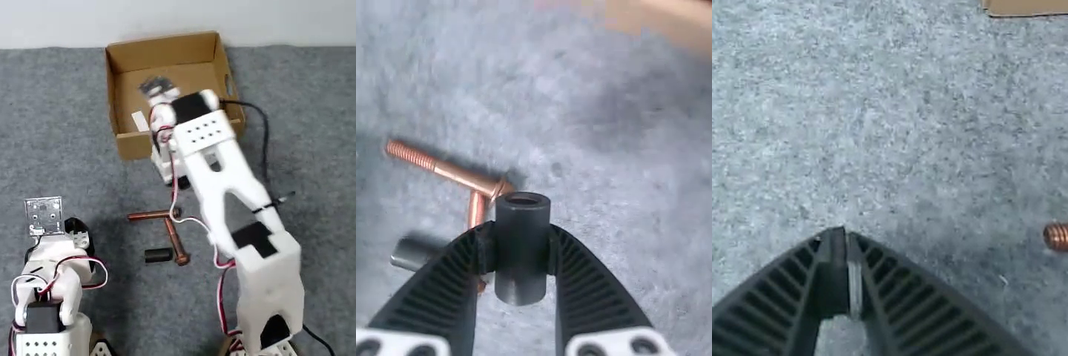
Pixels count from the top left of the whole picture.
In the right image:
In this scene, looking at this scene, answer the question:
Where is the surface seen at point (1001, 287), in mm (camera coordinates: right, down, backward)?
(29, 29, -152)

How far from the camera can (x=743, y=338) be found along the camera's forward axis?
92 mm

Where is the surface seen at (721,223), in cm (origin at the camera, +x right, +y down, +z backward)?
(-4.1, 1.1, -13.8)

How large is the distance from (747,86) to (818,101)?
0.019 meters

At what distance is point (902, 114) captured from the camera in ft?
0.517

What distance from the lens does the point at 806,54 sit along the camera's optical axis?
15.5 centimetres

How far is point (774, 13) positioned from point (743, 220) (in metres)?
0.060

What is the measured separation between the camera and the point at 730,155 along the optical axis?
143 millimetres

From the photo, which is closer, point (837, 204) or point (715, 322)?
point (715, 322)

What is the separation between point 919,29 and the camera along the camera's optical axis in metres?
0.165

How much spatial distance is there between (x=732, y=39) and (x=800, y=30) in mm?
19

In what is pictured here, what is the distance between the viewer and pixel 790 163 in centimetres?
14.6

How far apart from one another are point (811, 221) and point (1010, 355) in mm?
69

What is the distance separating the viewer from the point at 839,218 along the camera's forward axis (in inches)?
5.75

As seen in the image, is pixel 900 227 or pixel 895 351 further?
pixel 900 227

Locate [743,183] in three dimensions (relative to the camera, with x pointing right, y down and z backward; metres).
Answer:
(-0.037, 0.001, -0.142)

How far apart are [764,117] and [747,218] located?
0.090 ft

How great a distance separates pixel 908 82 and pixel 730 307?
0.281ft

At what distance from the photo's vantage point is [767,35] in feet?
0.507

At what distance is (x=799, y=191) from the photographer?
0.145m
